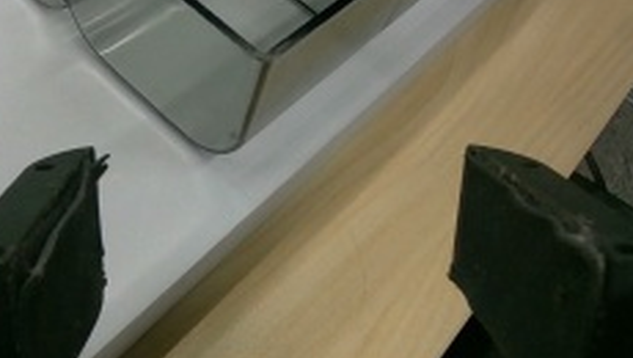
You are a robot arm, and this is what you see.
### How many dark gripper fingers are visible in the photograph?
Two dark gripper fingers are visible.

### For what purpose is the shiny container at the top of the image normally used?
Holding or storing items.

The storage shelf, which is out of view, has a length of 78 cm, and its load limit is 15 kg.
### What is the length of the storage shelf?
The length of the storage shelf is 78 cm.

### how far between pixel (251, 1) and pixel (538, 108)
10.8 cm.

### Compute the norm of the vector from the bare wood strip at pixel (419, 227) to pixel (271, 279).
4.9 cm.

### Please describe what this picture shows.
The picture shows two dark gripper fingers above a white surface bearing part of a shiny container, with a light wooden surface running diagonally alongside it.

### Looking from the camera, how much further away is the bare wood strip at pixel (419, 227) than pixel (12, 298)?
11.7 cm.

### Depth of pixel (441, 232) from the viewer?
18.2 cm.

